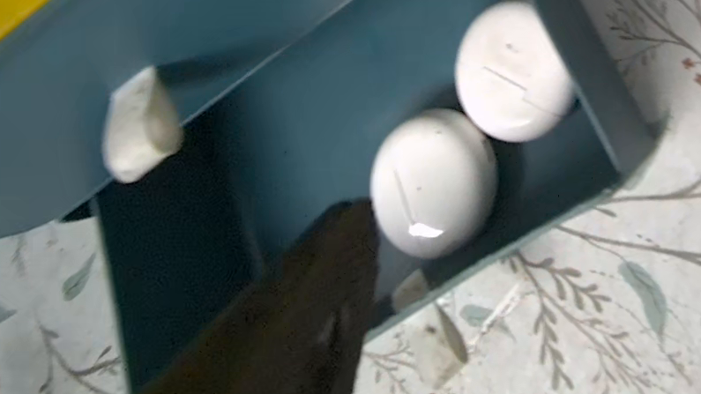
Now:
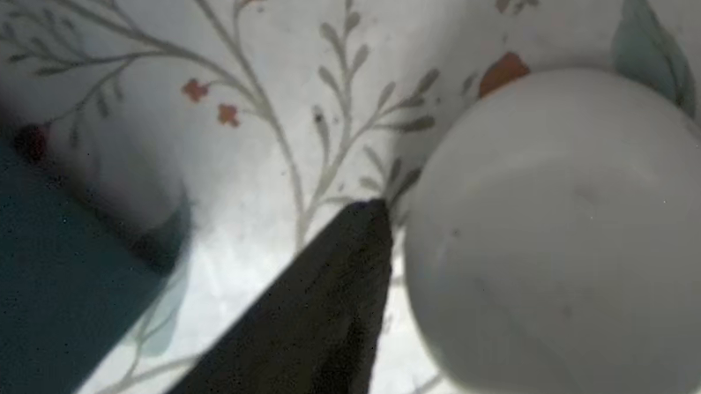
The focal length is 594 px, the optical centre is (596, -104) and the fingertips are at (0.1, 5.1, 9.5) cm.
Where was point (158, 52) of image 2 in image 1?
[676, 42]
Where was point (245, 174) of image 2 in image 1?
[699, 110]
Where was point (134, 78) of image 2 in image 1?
[662, 51]
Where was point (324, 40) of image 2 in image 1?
out of view
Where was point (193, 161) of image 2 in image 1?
[676, 97]
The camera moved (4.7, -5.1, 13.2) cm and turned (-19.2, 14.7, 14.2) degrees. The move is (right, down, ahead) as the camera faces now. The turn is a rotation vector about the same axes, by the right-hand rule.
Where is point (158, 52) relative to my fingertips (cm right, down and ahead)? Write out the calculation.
Match in image 1: (676, 42)
Lens distortion: small
Corrected for the turn = (676, 42) rotated by (19.2, -14.7, -14.2) degrees = (531, -164)
Shift in x = 531 − 158 = 373 px
Pixels from centre = 531 − 596 = -65 px
Depth = (focal length × move right − pixels from centre × move ahead) / shift = (594 × 4.7 − (-65) × 13.2) / 373 = (2791.8 − (-858)) / 373 = 3649.8 / 373 = 9.8 cm
Right of the camera ≈ -7.2 cm
Down from the camera ≈ 2.4 cm
Offset = (right, down, depth) − fingertips = (-7.2, 2.4, 9.8) − (0.1, 5.1, 9.5) = (-7.3, -2.7, 0.3) cm
Would closing now pinch that exact spot? no
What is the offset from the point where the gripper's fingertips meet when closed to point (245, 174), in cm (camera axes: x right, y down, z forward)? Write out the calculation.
Match in image 1: (699, 110)
Lens distortion: small
Corrected for the turn = (699, 110) rotated by (19.2, -14.7, -14.2) degrees = (566, -109)
Shift in x = 566 − 245 = 321 px
Pixels from centre = 566 − 596 = -30 px
Depth = (focal length × move right − pixels from centre × move ahead) / shift = (594 × 4.7 − (-30) × 13.2) / 321 = (2791.8 − (-396)) / 321 = 3187.8 / 321 = 9.9 cm
Right of the camera ≈ -5.9 cm
Down from the camera ≈ 4.4 cm
Offset = (right, down, depth) − fingertips = (-5.9, 4.4, 9.9) − (0.1, 5.1, 9.5) = (-6.0, -0.7, 0.4) cm
Would closing now pinch that exact spot? no
